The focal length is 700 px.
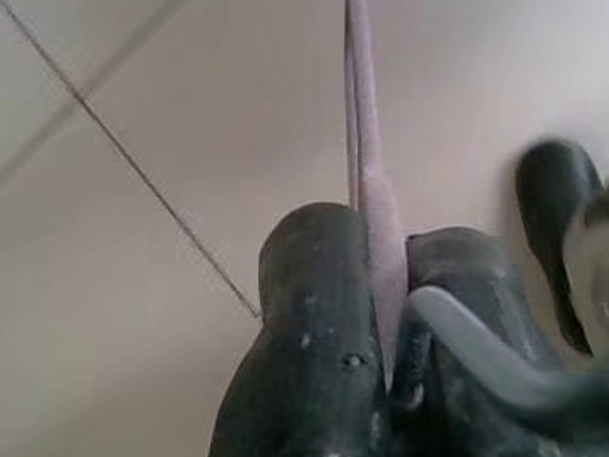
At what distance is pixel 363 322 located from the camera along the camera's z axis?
7.1 cm

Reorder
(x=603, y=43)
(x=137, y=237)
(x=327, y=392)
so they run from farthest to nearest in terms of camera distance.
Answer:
(x=137, y=237)
(x=603, y=43)
(x=327, y=392)

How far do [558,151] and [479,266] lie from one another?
49.5cm

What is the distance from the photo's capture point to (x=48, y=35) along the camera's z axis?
0.639 meters

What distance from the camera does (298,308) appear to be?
0.231 feet

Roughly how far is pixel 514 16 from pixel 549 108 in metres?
0.079

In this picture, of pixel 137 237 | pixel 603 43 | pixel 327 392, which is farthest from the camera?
pixel 137 237

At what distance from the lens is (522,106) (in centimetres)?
55.0

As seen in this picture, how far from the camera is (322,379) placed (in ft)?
0.207

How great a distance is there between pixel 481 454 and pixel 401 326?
0.017 metres

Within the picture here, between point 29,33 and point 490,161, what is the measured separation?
438 millimetres

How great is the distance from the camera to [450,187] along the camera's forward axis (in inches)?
22.79

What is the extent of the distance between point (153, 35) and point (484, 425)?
0.592m

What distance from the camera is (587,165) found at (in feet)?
1.761

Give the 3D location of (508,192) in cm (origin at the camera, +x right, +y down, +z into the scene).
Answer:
(16.9, -3.0, 56.9)

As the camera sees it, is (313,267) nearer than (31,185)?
Yes

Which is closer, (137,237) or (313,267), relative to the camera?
(313,267)

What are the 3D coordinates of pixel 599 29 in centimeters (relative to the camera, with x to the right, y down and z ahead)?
(22.8, -15.3, 52.0)

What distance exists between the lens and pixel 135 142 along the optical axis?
639 mm

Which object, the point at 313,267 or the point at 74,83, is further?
the point at 74,83

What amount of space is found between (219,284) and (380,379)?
1.950 ft

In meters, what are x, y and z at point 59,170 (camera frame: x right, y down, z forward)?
(-0.237, -0.057, 0.675)

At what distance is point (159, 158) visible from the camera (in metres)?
0.636
